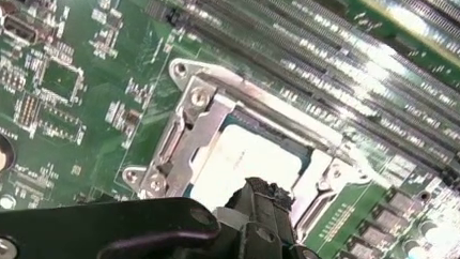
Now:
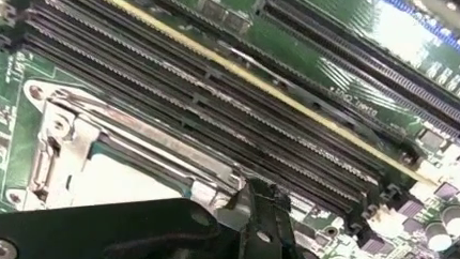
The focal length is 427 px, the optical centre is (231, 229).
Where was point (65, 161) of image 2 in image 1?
[196, 133]
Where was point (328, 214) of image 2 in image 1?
[424, 179]
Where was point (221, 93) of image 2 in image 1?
[349, 67]
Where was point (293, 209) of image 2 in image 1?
[394, 175]
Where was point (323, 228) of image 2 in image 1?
[418, 193]
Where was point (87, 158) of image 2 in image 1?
[219, 130]
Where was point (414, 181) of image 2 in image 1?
out of view
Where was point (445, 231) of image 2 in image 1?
out of view
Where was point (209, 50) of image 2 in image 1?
[343, 30]
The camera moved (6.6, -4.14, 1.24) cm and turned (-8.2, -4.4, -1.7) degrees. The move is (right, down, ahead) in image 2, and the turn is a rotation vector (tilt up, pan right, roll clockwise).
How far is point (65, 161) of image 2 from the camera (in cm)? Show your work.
In image 1: (196, 133)
Lens distortion: small
Without the rotation = (196, 133) rotated by (8.2, 4.4, 1.7) degrees = (232, 66)
Shift in x = 232 - 65 = 167 px
Pixels from centre = 232 - 231 = 1 px
Depth = (focal length * move right - pixels from centre * move ahead) / shift = (427 * 6.6 - 1 * 1.24) / 167 = (2818.2 - 1.24) / 167 = 2816.96 / 167 = 16.9 cm
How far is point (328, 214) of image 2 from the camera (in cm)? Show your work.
In image 1: (424, 179)
Lens distortion: small
Without the rotation = (424, 179) rotated by (8.2, 4.4, 1.7) degrees = (474, 119)
Shift in x = 474 - 328 = 146 px
Pixels from centre = 474 - 231 = 243 px
Depth = (focal length * move right - pixels from centre * move ahead) / shift = (427 * 6.6 - 243 * 1.24) / 146 = (2818.2 - 301.32) / 146 = 2516.88 / 146 = 17.2 cm
